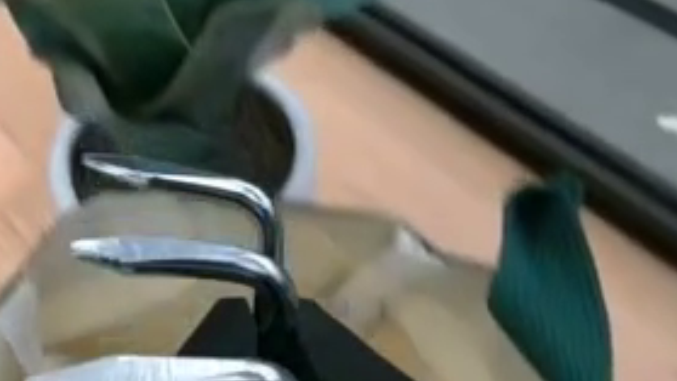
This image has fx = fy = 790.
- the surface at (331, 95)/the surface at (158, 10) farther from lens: The surface at (331, 95)
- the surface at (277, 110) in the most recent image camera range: 11in
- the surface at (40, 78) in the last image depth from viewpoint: 15in
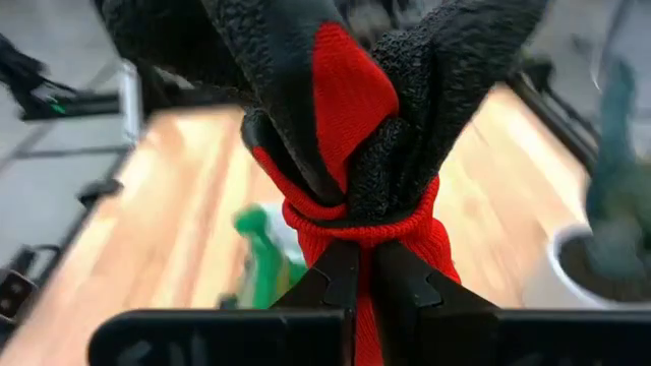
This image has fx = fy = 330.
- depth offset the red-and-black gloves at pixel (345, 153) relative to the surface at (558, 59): -95in
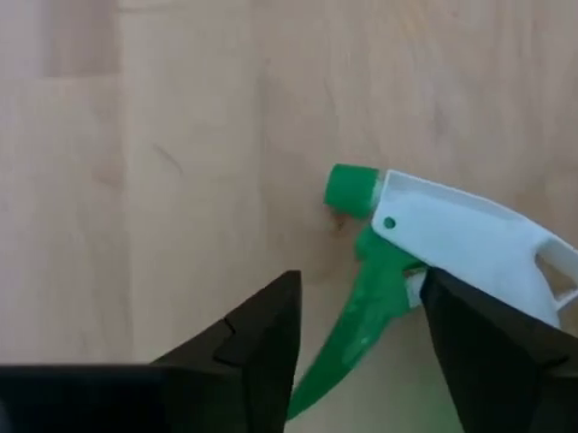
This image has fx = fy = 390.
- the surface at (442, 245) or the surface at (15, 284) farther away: The surface at (15, 284)
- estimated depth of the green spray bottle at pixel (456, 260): 4in
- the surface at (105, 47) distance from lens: 5in
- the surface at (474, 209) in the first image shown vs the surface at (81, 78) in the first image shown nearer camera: The surface at (81, 78) in the first image shown
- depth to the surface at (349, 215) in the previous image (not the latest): 4in
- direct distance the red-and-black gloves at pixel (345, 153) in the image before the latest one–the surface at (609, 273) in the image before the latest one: 12in
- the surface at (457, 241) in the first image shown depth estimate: 13in
